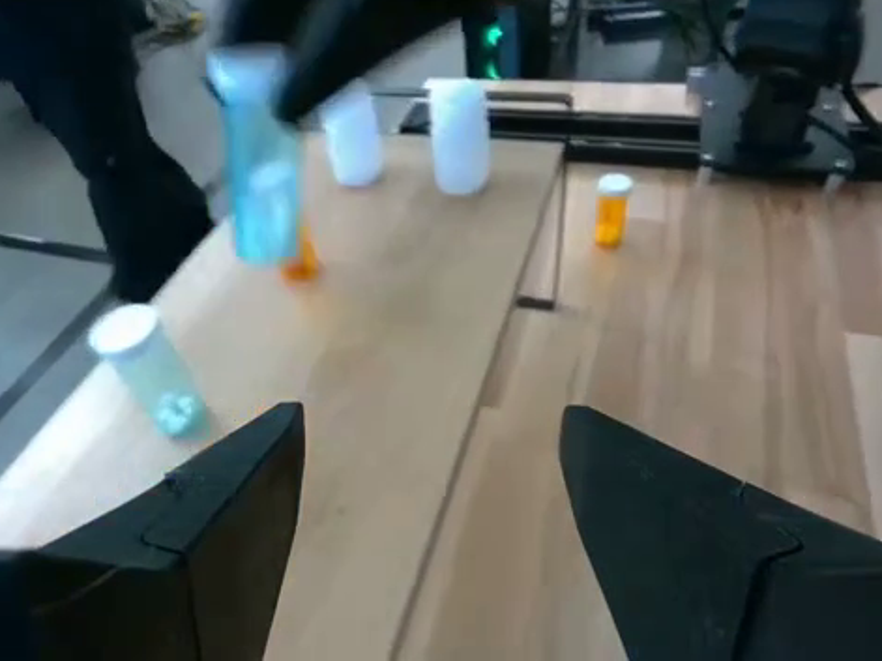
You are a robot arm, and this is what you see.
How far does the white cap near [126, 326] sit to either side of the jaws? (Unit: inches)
4.5 in to the left
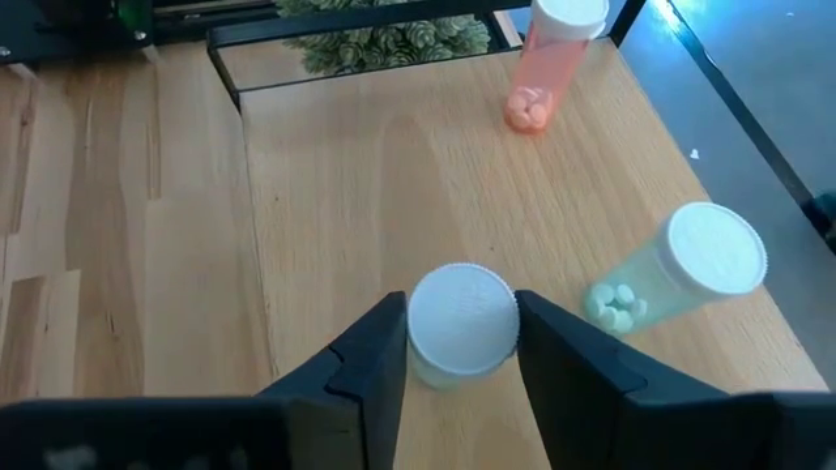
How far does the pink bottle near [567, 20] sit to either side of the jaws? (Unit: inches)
1.5 in to the right
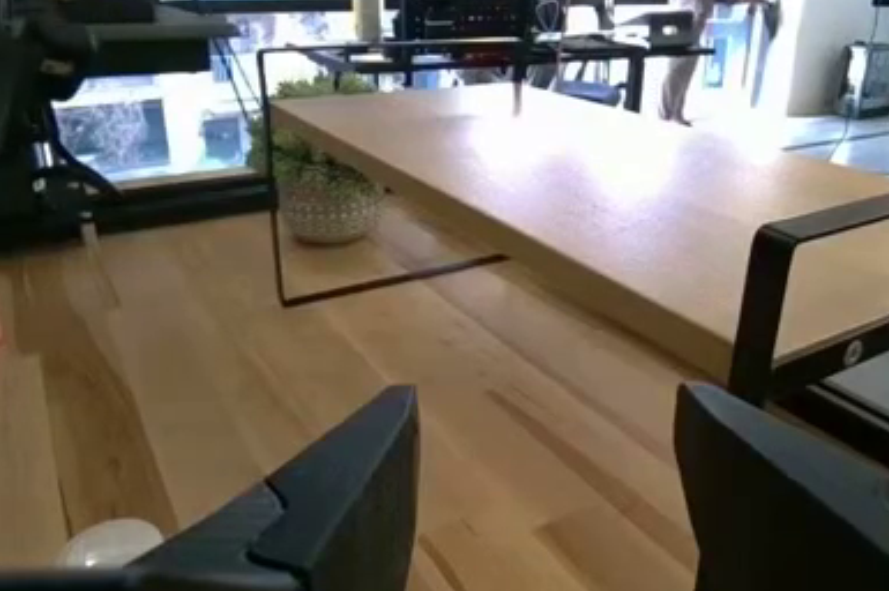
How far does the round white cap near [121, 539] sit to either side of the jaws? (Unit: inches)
5.2 in to the left
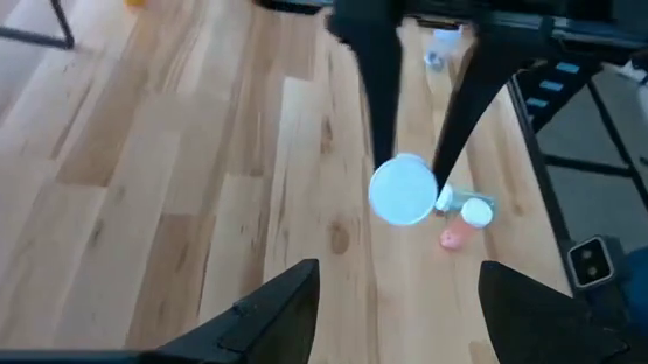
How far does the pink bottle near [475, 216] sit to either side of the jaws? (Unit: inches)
3.1 in to the right
